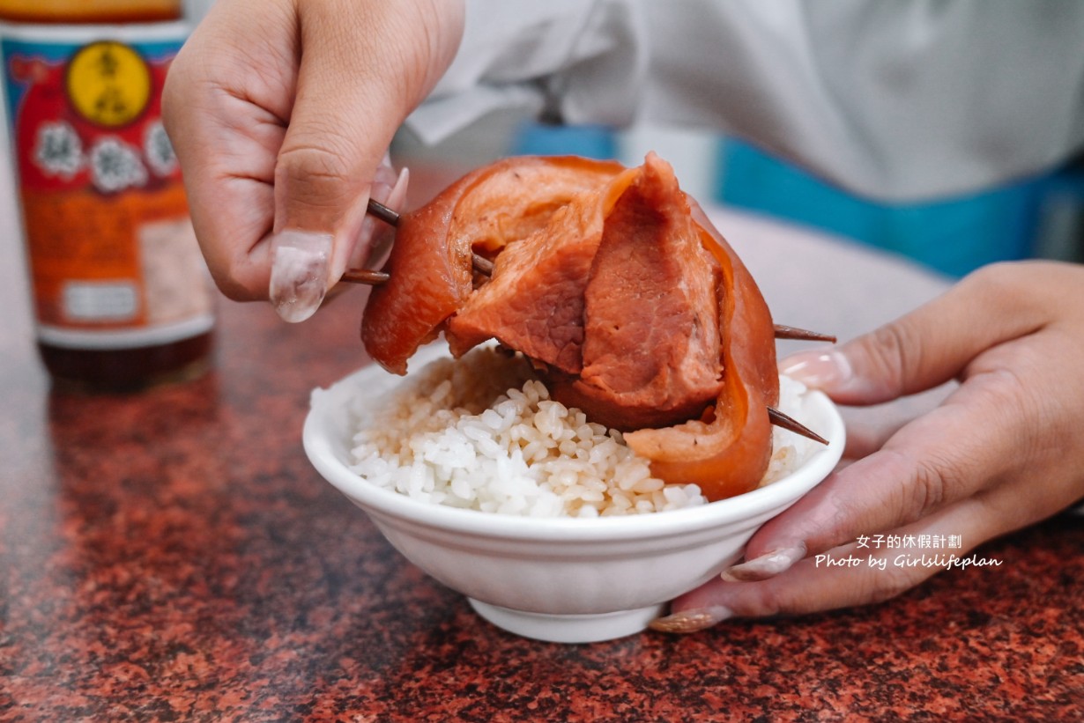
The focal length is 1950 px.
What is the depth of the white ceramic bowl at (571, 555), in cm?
52.3
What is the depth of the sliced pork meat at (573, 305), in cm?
52.9
